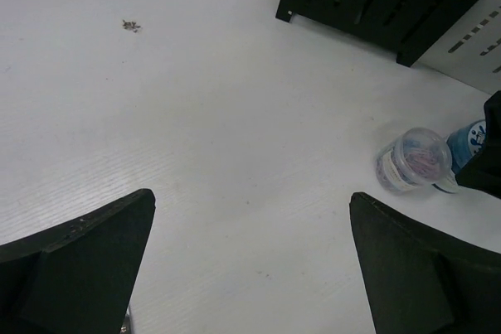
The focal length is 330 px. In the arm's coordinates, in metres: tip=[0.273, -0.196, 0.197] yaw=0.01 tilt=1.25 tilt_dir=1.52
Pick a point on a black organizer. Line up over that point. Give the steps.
Black organizer: at (399, 2)
Spot straight below the gripper: (222, 242)
Gap right in the picture ≈ 0.169 m
Gap up in the picture ≈ 0.243 m
Picture right, in the arm's axes = (cos(yaw), sin(yaw)) = (cos(0.01), sin(0.01)) = (1.000, 0.010)
Picture up, in the arm's axes = (-sin(yaw), cos(yaw)) = (-0.010, 1.000)
Move = gap right × picture right + gap up × picture up = 0.169 × (1.000, 0.010) + 0.243 × (-0.010, 1.000) = (0.167, 0.245) m
Goal = tip + move = (0.273, -0.196) + (0.167, 0.245) = (0.440, 0.049) m
Distance to move = √(0.167² + 0.245²) = 0.297 m
Lined up before moving (within 0.02 m)? 0.297 ≥ 0.02, so no
